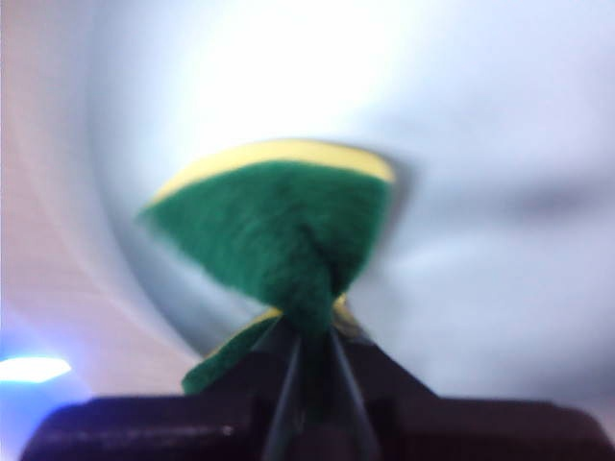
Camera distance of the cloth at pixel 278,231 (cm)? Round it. Its depth is about 16 centimetres.
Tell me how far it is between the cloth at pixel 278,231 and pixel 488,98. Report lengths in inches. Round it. The distance is about 3 inches.
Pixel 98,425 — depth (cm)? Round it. Pixel 98,425 sits about 5 centimetres away.
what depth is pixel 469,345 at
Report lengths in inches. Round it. Looks like 7 inches.
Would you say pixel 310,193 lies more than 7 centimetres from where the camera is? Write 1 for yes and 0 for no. 1
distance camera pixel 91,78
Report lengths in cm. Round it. 16 centimetres or so.
